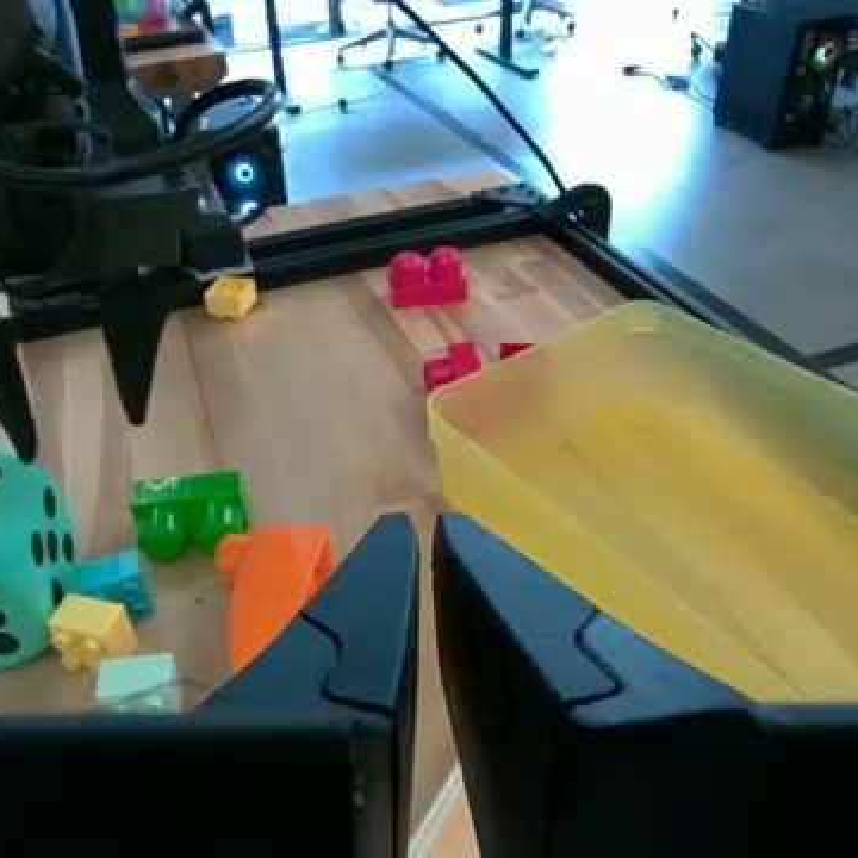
**Question:** To retreat from the green block at column 189, row 508, should a gripper at the image's centre head right or left in the picture?
**Answer:** right

**Question:** Sweeping sideways from the photo's centre, which direction gets you to the edge without ever passing the yellow tray at column 804, row 537, right or left?
**Answer:** left

